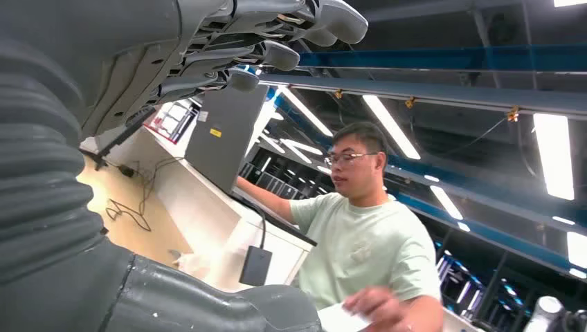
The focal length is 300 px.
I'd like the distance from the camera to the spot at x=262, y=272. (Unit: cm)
Its depth is about 56.3 centimeters.
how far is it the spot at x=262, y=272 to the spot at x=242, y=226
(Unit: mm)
The distance is about 95 millimeters.
